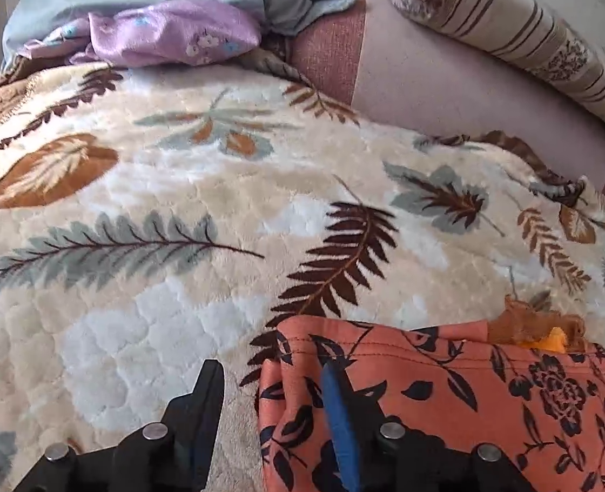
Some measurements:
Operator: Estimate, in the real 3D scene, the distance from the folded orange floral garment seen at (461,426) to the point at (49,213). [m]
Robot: ~0.332m
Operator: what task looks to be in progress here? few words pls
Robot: Handling or folding laundry
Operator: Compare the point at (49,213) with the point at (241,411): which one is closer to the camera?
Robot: the point at (241,411)
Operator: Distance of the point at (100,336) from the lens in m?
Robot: ~0.165m
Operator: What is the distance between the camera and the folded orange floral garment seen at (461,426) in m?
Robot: ~0.152m
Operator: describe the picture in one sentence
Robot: A black two-jawed gripper is over a folded floral fabric item on a cream leaf-patterned blanket, with more cloth and a patterned cushion or bolster at the back.
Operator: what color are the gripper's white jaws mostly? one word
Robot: Black
